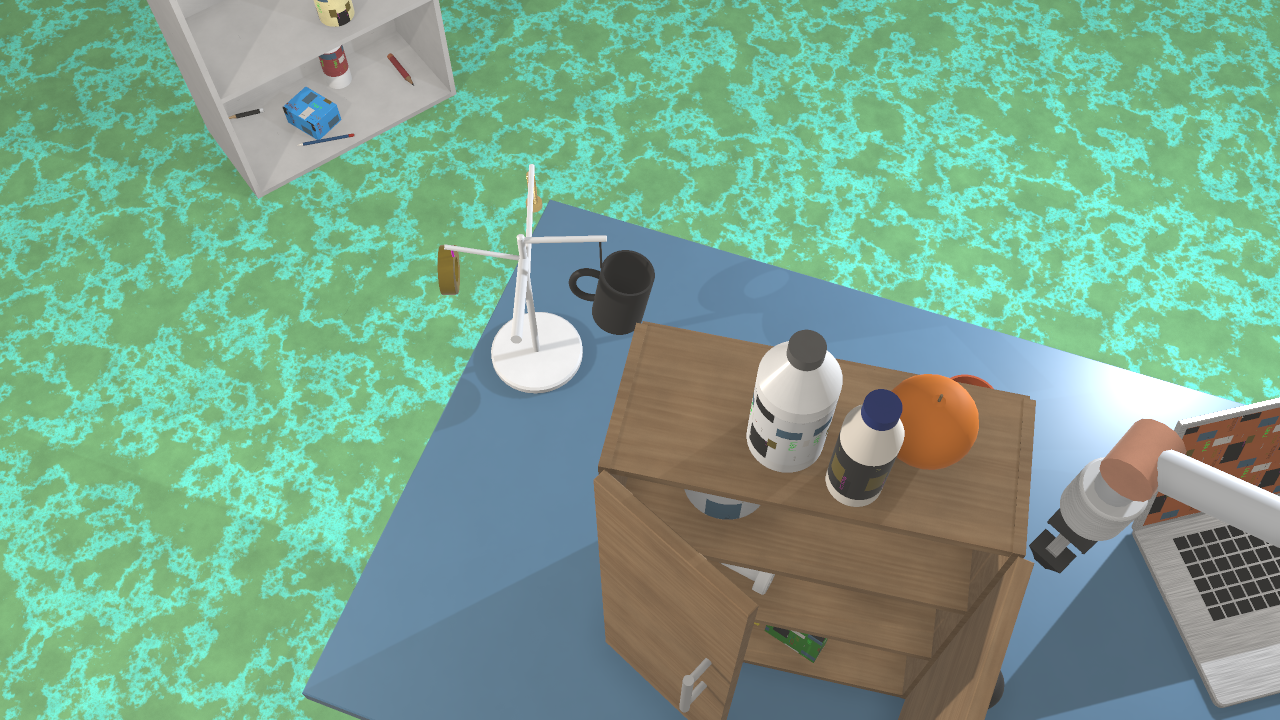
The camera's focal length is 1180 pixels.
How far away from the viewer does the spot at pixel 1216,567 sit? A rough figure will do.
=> 149 cm
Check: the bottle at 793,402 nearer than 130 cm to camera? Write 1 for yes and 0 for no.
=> 1
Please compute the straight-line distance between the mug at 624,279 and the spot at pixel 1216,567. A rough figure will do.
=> 84 cm
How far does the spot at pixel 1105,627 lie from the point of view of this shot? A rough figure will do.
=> 146 cm
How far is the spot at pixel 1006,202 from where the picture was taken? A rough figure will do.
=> 263 cm
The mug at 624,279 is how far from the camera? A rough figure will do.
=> 154 cm
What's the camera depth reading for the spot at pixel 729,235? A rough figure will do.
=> 258 cm
